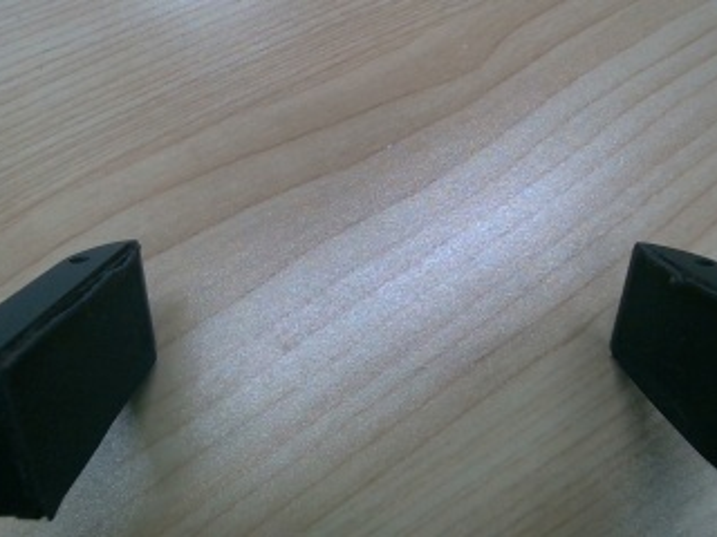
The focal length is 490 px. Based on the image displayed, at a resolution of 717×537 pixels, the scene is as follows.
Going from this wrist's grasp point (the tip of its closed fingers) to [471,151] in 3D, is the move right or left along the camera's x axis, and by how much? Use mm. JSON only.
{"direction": "right", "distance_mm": 24}

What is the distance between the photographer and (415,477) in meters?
0.089

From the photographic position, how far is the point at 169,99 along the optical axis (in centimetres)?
12.1

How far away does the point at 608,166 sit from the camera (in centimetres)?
11.6

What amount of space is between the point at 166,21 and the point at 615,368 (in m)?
0.141

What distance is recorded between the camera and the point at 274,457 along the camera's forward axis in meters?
0.090

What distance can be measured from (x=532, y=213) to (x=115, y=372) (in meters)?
0.090

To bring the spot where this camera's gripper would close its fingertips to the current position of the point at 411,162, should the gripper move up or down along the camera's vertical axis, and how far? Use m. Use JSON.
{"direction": "up", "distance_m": 0.021}

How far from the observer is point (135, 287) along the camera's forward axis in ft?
0.265

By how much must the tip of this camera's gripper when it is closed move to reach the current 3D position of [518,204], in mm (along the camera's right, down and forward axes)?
(33, -10, 4)

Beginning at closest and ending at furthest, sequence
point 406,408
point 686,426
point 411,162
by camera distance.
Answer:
point 686,426 < point 406,408 < point 411,162

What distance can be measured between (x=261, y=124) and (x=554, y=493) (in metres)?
0.102

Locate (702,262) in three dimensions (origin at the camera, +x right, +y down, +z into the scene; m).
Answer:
(0.055, -0.001, 0.077)

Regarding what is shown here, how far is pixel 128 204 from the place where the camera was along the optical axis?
0.110 m

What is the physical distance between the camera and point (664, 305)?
7.7cm

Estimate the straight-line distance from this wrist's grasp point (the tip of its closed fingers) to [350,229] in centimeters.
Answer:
0.7

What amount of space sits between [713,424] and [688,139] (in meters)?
0.081

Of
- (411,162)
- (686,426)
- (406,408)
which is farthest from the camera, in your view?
(411,162)

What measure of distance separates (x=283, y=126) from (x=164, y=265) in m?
0.044

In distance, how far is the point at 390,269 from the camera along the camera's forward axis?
0.105 meters

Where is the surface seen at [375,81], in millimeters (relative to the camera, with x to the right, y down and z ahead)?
(4, -48, 125)

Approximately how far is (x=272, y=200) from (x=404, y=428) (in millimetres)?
57

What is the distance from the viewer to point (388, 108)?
4.79 inches

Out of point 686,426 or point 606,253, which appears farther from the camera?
point 606,253

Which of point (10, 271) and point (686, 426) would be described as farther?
point (10, 271)

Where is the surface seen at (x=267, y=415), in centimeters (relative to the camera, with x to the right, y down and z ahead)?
(-1.7, 2.8, 9.3)
